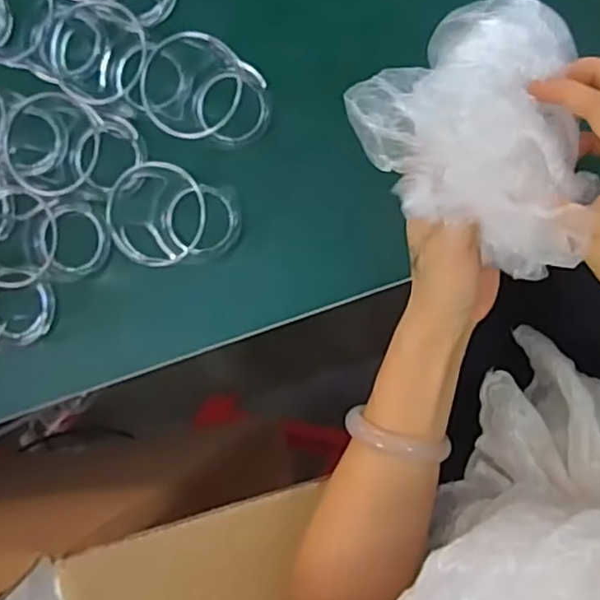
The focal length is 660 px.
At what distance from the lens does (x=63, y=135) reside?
0.472 m

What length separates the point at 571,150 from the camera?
311 mm

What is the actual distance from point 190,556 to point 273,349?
916 millimetres

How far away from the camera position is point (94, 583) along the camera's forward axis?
394 mm

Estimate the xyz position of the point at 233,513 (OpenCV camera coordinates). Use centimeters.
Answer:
(-3.5, 12.9, 42.1)

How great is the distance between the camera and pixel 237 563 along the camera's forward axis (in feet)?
1.370

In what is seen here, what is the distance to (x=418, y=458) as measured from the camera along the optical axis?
14.86 inches

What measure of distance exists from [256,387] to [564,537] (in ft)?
3.626

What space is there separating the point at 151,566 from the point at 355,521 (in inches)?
4.75

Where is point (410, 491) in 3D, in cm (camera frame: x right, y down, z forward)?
(6.7, 11.0, 37.9)

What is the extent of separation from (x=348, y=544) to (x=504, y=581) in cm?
14.2

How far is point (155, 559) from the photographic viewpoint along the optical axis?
1.337 feet

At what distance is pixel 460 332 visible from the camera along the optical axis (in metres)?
0.354

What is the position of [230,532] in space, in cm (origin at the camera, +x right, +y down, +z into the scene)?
(-3.6, 13.9, 41.9)

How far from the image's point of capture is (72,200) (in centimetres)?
46.9

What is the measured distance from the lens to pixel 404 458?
0.375 m
